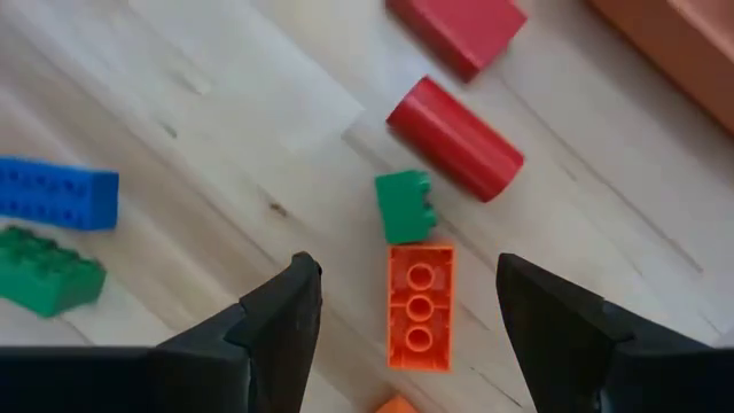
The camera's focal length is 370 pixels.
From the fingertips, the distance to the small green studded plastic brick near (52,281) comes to 20 centimetres.
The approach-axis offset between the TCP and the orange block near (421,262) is 6 centimetres.
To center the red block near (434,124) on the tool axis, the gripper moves 2 centimetres right and 3 centimetres up.
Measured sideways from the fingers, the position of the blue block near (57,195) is 18 centimetres left.
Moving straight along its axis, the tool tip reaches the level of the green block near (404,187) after 6 centimetres.
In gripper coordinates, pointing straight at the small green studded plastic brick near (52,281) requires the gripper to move down.
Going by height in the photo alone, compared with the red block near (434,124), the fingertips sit lower.
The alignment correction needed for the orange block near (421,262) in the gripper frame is 1 centimetre right and 3 centimetres down.
